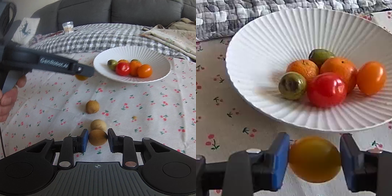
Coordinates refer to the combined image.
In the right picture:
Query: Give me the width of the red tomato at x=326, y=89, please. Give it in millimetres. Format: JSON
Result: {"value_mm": 39}
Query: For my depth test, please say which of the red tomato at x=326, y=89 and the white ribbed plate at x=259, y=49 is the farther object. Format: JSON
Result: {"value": "white ribbed plate"}
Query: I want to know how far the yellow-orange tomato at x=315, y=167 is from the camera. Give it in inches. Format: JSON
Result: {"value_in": 5.3}
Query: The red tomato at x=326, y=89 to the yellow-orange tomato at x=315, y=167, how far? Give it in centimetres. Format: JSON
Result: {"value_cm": 12.3}
